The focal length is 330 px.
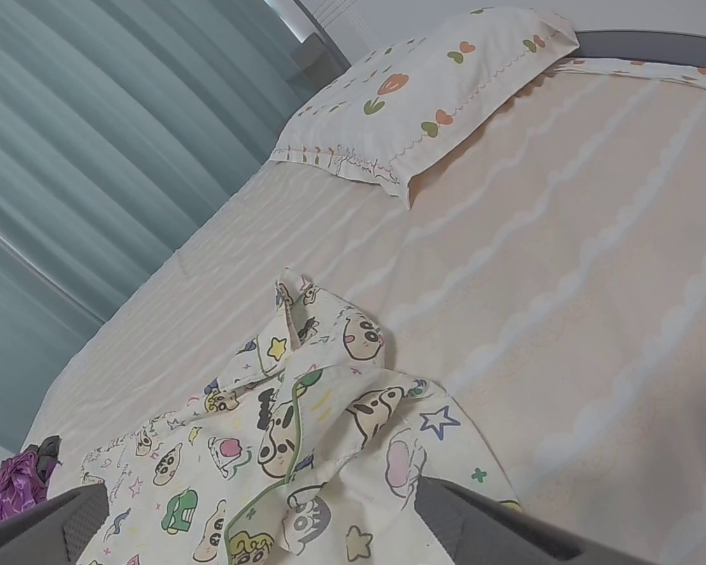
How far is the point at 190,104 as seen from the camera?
122.8cm

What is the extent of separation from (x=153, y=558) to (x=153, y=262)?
1489 mm

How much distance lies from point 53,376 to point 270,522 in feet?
6.990

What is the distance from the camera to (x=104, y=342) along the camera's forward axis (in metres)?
0.927

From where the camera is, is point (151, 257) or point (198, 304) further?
point (151, 257)

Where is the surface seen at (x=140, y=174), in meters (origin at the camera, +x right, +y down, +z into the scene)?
(-0.906, -0.512, 1.232)

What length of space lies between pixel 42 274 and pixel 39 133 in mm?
696

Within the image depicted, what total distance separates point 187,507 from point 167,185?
1.431 meters

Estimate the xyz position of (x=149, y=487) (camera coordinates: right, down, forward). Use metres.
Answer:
(-0.211, 0.226, 0.269)

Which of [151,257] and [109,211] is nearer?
[109,211]

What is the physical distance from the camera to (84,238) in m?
1.211

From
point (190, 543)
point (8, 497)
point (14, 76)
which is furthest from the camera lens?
point (14, 76)

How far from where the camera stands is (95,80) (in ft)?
3.267

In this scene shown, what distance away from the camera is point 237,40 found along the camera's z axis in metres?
1.221

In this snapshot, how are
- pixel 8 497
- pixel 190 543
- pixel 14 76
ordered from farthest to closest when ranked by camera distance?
pixel 14 76, pixel 8 497, pixel 190 543

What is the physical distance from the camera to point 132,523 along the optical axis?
24.2 centimetres

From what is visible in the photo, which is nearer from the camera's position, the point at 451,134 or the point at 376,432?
the point at 376,432

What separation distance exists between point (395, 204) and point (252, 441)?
317mm

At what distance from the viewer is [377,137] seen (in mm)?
421

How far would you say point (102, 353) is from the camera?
835 millimetres

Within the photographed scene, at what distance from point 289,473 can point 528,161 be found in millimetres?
362

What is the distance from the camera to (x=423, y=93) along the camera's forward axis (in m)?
0.415

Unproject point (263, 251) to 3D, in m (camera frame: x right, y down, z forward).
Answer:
(-0.154, -0.057, 0.569)
